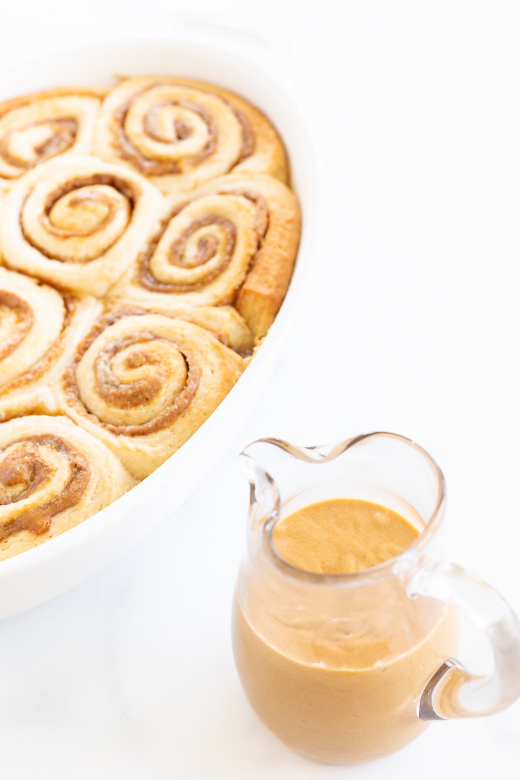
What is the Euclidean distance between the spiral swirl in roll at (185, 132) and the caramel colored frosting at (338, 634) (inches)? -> Straight line: 10.5 inches.
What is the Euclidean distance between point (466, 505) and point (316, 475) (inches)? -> Straight line: 3.6 inches.
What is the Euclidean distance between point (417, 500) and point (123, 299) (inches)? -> Straight line: 6.5 inches.
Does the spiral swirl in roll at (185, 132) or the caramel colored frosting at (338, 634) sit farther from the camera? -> The spiral swirl in roll is further.
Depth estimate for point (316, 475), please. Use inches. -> Estimated at 15.8 inches.
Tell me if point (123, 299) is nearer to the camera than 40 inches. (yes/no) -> yes
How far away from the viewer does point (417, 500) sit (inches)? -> 15.5 inches, roughly.
